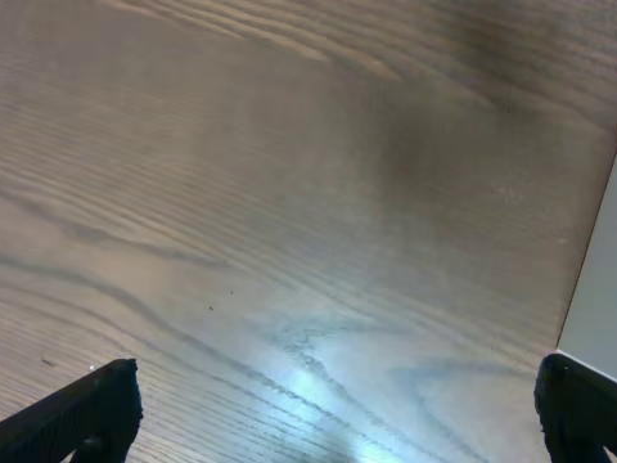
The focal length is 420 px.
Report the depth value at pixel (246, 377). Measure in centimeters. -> about 33 cm
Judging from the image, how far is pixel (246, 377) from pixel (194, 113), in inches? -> about 9 in
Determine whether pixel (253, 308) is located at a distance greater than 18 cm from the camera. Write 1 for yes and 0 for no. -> 1
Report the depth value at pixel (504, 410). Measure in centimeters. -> about 29 cm
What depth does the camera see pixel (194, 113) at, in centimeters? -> about 35 cm
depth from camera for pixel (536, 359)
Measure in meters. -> about 0.29 m
